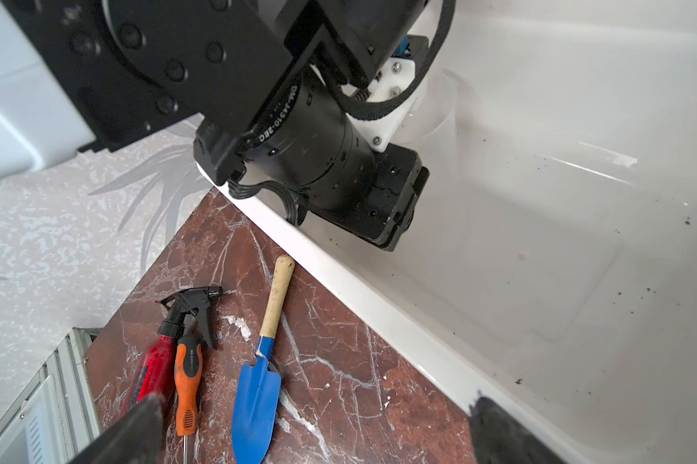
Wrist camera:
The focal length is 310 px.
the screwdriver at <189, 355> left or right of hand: Left.
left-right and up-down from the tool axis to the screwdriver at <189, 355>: 14.1 cm left / 20.2 cm down.
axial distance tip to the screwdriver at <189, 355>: 21.0 cm.
